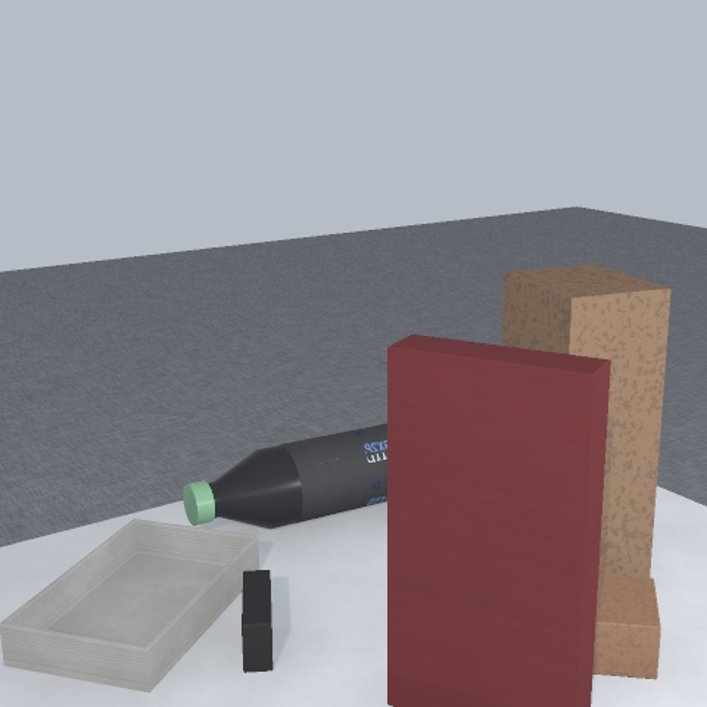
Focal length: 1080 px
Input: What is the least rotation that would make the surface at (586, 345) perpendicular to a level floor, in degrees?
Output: 0°
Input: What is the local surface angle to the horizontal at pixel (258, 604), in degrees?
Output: 0°
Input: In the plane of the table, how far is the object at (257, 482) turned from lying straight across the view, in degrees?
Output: 28°
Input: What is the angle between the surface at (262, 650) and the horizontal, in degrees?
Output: 90°
